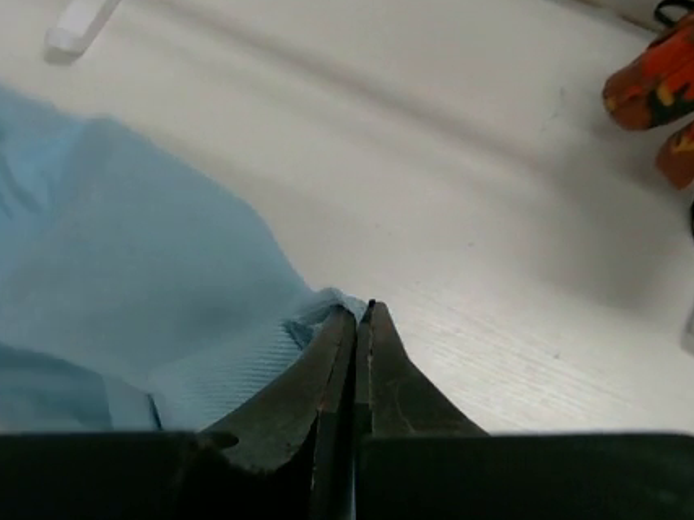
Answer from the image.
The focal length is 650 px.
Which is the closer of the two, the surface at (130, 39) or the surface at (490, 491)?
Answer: the surface at (490, 491)
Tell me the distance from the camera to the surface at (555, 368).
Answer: 21.3 inches
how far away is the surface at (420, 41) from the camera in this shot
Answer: 26.3 inches
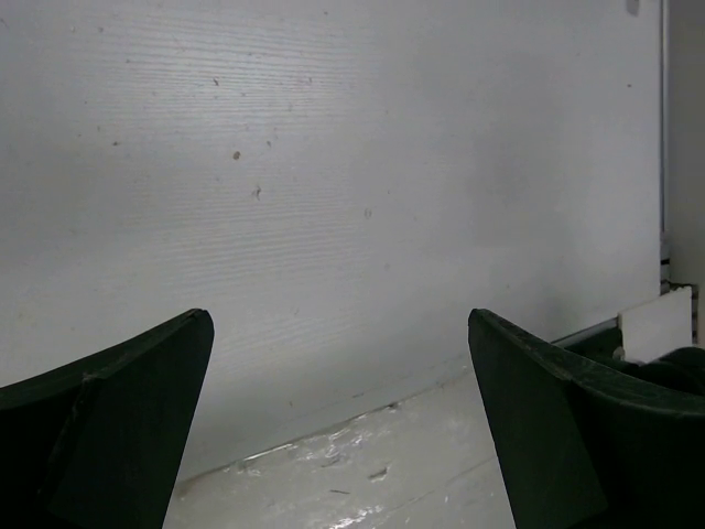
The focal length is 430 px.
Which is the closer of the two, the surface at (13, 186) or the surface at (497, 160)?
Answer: the surface at (13, 186)
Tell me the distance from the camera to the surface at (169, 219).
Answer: 10.4 inches
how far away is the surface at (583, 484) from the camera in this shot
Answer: 3.0 inches
